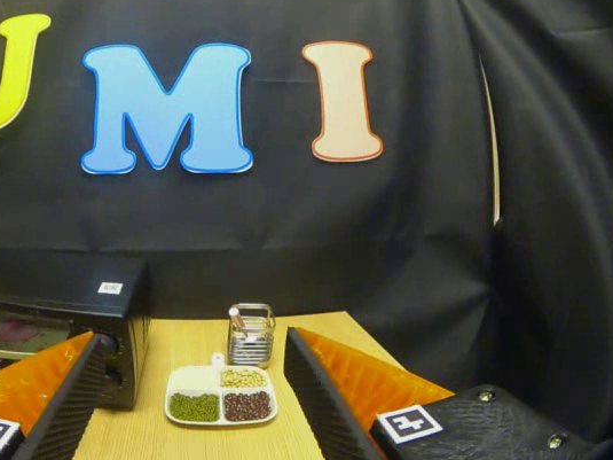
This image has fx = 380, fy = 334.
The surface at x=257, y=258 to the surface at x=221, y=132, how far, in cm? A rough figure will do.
29

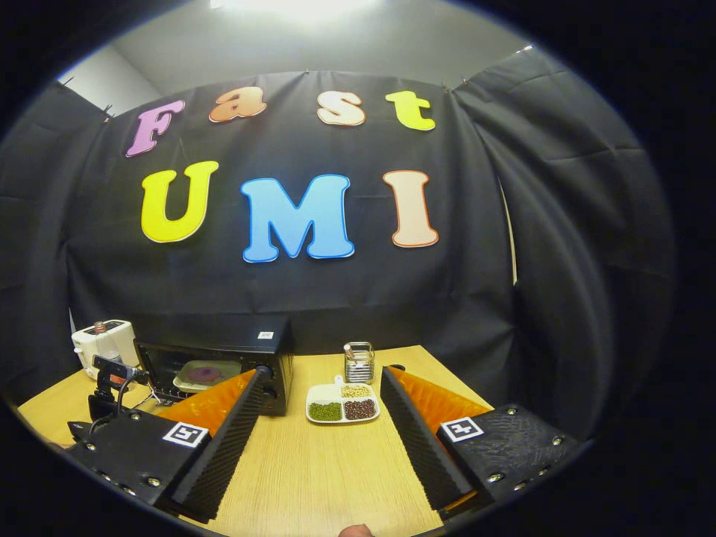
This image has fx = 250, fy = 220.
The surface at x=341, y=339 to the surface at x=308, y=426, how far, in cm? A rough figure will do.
36

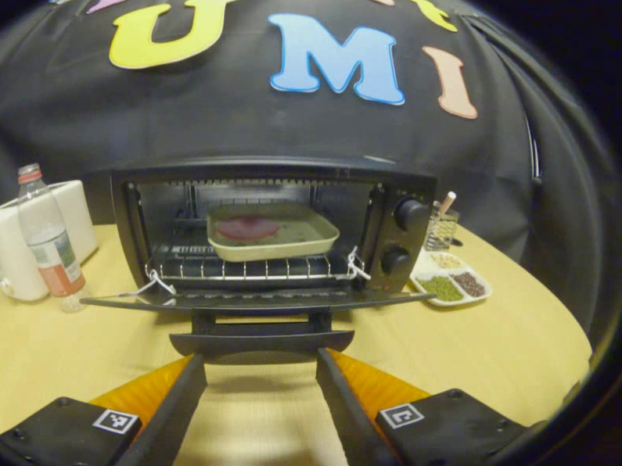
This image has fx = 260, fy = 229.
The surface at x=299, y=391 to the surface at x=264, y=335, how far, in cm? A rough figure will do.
13

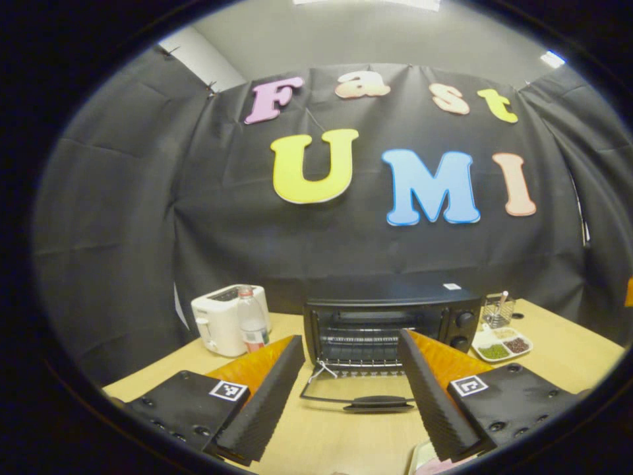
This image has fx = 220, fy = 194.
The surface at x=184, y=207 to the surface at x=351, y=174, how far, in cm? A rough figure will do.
77

